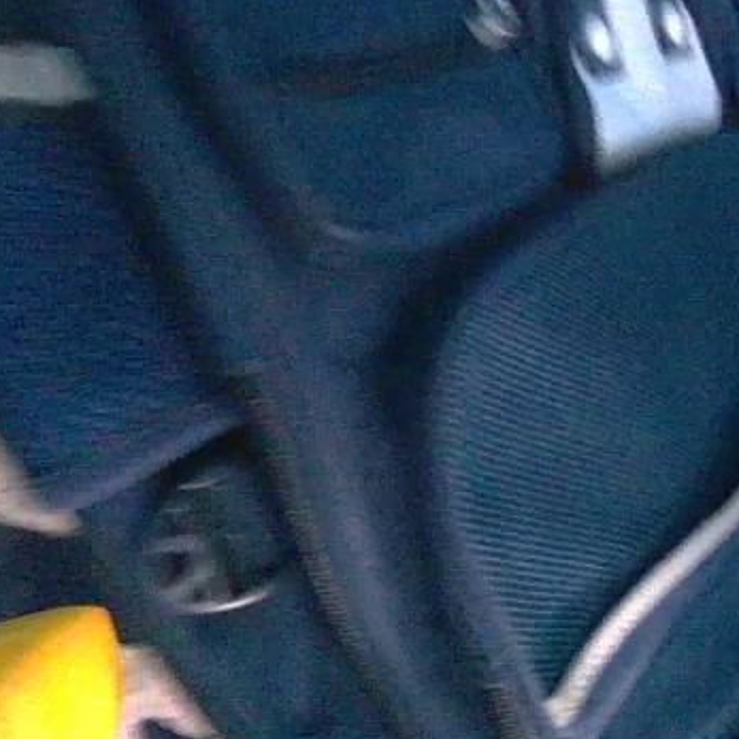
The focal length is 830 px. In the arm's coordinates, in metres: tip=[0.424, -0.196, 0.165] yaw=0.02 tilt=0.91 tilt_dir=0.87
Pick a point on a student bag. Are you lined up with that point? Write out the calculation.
Student bag: pixel (646, 463)
Where the gripper would land, going straight down: (147, 586)
Gap right in the image ~ 0.132 m
Gap up in the image ~ 0.026 m
Image right, in the arm's axes = (cos(yaw), sin(yaw)) = (cos(0.02), sin(0.02)) = (1.000, 0.020)
Image up, in the arm's axes = (-sin(yaw), cos(yaw)) = (-0.020, 1.000)
Move = gap right * image right + gap up * image up = 0.132 * (1.000, 0.020) + 0.026 * (-0.020, 1.000) = (0.131, 0.029) m
Target = tip + move = (0.424, -0.196) + (0.131, 0.029) = (0.555, -0.167) m
Distance to move = sqrt(0.131**2 + 0.029**2) = 0.134 m
Lined up (within 0.02 m)? 0.134 >= 0.02, so no
